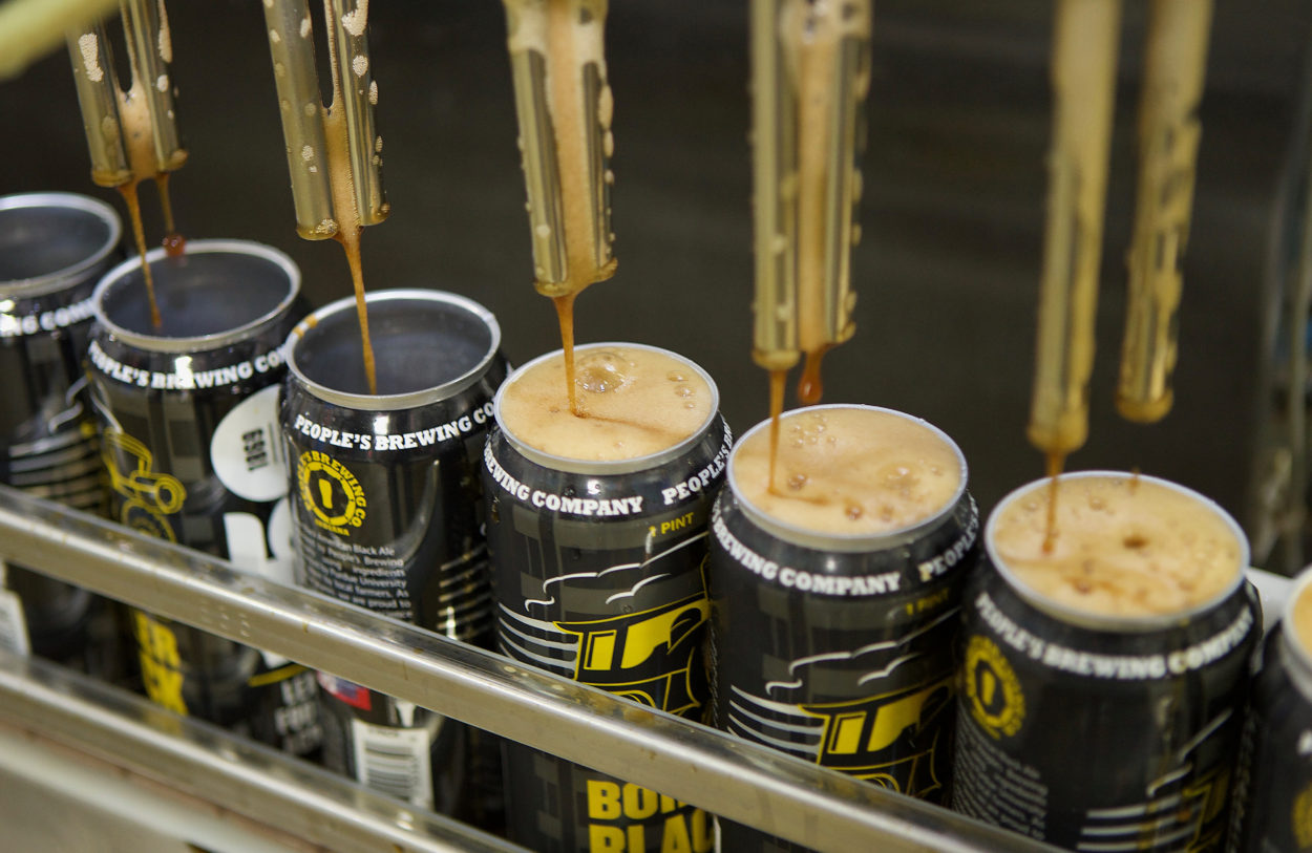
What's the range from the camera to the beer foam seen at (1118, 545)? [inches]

Maybe 18.4 in.

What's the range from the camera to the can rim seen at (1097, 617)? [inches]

Maybe 17.5 in.

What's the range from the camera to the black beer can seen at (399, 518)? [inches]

Maybe 21.1 in.

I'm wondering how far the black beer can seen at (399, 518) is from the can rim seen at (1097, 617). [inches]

Around 7.5 in.

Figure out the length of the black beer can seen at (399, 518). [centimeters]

It measures roughly 14.0 cm.

